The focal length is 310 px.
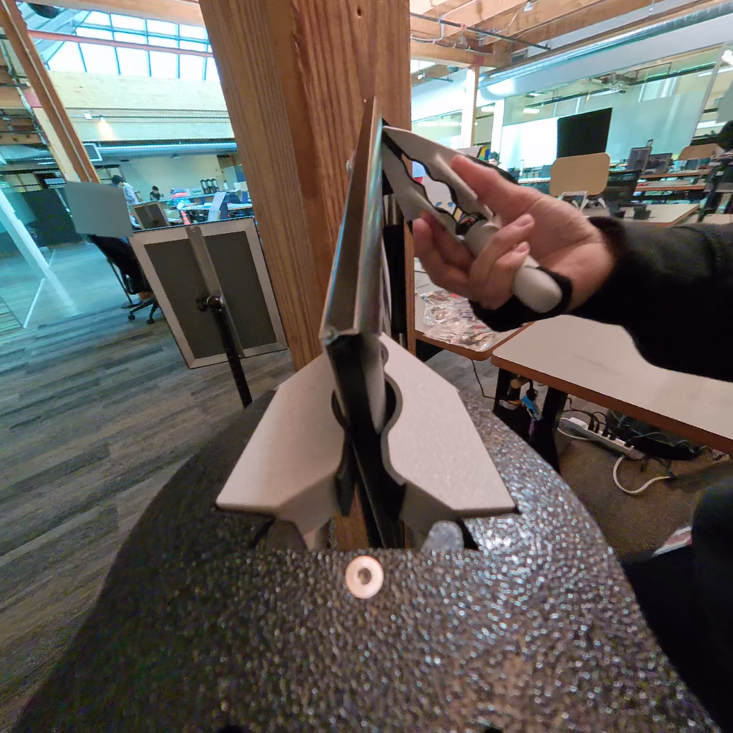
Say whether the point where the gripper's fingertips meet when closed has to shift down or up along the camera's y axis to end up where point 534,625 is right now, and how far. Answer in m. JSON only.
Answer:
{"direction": "down", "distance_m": 0.052}

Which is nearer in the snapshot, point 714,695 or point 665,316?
point 665,316

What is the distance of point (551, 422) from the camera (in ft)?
3.97

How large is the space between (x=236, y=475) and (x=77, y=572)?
5.788 ft

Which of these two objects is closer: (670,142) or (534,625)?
(534,625)

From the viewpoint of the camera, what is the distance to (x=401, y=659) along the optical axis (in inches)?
1.64

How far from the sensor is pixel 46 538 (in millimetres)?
1344

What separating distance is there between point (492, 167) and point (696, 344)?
21.4 centimetres

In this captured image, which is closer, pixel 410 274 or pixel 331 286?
pixel 331 286

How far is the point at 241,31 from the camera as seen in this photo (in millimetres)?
317

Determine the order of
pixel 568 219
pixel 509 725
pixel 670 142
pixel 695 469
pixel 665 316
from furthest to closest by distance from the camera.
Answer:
1. pixel 670 142
2. pixel 695 469
3. pixel 665 316
4. pixel 568 219
5. pixel 509 725

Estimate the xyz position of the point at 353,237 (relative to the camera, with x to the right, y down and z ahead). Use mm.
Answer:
(-4, -36, 86)

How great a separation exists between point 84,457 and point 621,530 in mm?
2644

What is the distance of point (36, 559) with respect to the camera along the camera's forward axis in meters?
1.27

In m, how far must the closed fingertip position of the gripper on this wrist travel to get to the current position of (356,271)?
0.08

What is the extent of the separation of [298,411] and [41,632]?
1.70m

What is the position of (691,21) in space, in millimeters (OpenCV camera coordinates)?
(4314, -4583, 4086)

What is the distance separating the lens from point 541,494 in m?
0.07

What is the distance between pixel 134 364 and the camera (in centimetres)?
270.0

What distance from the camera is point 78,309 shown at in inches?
165.78

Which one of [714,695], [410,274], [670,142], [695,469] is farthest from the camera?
[670,142]

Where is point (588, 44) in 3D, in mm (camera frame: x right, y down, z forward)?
(3495, -5069, 4841)

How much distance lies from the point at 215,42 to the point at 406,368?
1.630ft

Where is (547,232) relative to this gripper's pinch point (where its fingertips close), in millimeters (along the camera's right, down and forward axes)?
(133, -84, 73)

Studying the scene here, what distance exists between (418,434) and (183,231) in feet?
2.38

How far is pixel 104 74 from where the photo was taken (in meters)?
4.32

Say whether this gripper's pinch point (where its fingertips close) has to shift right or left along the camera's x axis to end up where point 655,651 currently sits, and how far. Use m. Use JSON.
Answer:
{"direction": "right", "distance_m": 0.042}
